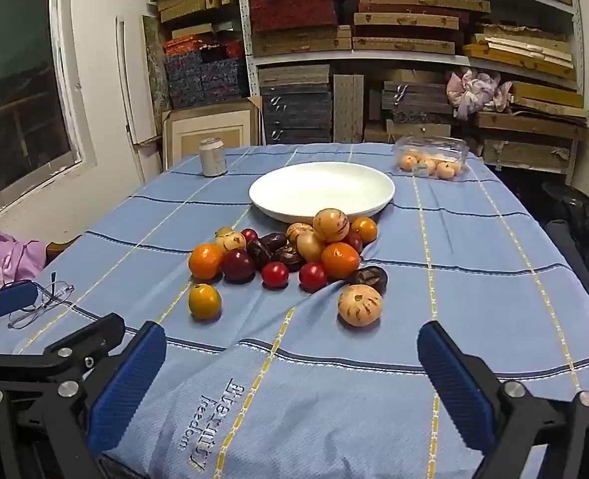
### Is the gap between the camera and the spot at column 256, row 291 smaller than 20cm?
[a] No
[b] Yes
a

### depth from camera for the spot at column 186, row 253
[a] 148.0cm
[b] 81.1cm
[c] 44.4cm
c

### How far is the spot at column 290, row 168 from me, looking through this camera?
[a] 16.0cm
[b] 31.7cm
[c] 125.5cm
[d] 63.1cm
d

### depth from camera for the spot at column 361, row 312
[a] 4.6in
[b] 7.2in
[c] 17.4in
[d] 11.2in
d

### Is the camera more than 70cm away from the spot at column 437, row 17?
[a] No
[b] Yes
b

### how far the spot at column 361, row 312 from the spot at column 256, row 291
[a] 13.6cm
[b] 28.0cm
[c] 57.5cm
a

